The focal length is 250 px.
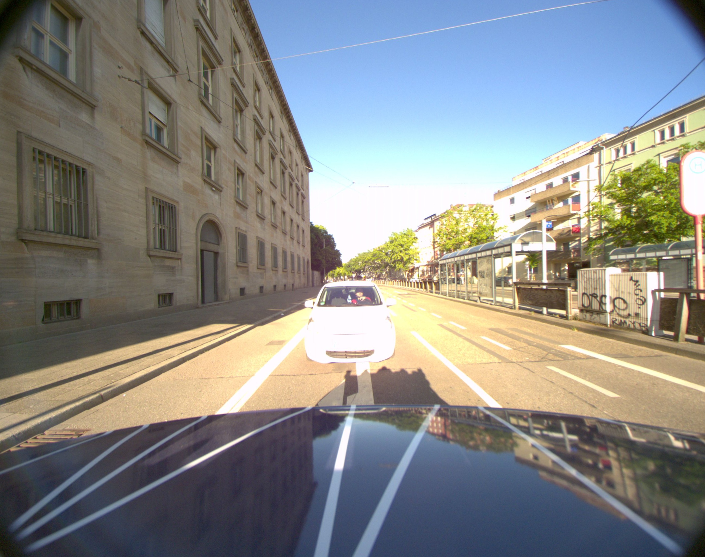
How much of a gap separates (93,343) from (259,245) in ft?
44.9

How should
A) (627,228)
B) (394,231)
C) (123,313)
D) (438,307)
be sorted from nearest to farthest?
(123,313) → (438,307) → (627,228) → (394,231)

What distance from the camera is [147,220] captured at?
8.89 m

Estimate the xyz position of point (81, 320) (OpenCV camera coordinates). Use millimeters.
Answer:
(-7423, 1059, 6738)

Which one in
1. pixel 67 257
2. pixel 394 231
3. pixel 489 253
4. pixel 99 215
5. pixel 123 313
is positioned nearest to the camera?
pixel 67 257

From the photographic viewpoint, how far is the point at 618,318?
5.76 meters

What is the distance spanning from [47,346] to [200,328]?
313 centimetres

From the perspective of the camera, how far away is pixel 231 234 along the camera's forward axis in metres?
14.9

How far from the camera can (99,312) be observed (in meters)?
7.19

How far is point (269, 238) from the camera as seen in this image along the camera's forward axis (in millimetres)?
21529

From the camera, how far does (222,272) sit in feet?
46.2

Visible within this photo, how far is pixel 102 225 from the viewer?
7.36 meters

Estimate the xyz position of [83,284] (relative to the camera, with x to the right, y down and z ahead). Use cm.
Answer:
(-741, 8, 679)

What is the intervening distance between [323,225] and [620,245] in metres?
51.5

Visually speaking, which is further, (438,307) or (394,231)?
(394,231)

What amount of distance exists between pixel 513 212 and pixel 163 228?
4514cm

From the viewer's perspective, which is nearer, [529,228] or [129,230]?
[129,230]

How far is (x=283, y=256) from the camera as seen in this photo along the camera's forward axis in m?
25.6

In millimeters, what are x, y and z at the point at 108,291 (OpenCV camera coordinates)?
(-7414, 302, 7489)

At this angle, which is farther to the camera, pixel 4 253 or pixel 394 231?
pixel 394 231

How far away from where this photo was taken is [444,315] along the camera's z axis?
400 inches

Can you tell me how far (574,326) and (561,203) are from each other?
34.9 metres

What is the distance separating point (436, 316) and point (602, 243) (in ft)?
79.9
